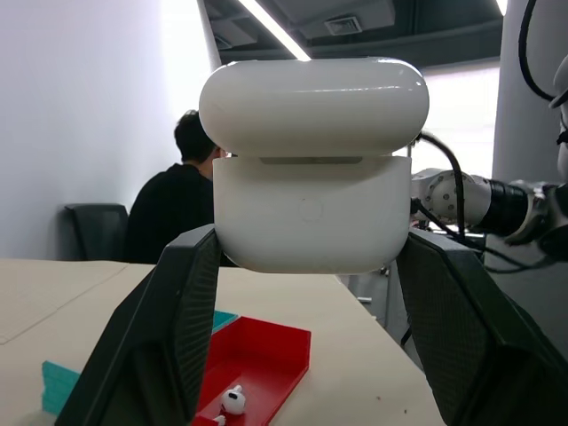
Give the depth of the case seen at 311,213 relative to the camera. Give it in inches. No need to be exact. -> About 3 inches.
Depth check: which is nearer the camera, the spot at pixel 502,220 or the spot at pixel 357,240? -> The spot at pixel 357,240.
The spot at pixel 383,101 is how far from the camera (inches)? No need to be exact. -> About 3 inches.
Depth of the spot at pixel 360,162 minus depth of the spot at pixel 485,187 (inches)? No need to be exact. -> About -10 inches.
